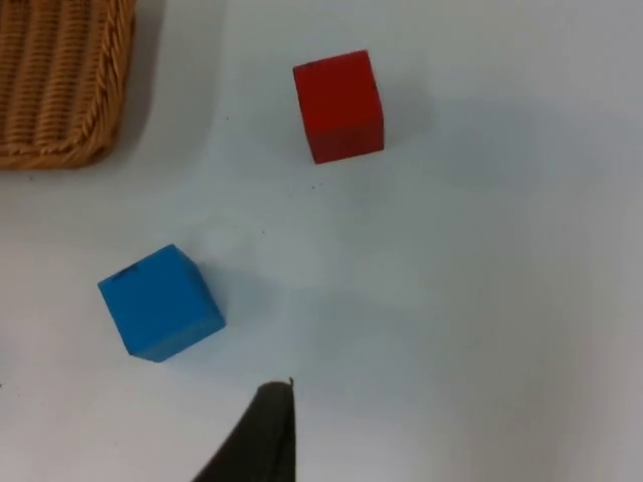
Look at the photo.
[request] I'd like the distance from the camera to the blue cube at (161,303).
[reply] about 0.351 m
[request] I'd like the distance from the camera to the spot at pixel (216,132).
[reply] about 0.434 m
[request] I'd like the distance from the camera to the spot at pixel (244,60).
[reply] about 0.448 m
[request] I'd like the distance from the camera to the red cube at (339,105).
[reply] about 0.374 m
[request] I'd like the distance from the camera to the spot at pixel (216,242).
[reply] about 0.411 m
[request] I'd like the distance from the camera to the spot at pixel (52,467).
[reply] about 0.381 m
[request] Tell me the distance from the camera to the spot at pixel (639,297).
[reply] about 0.371 m
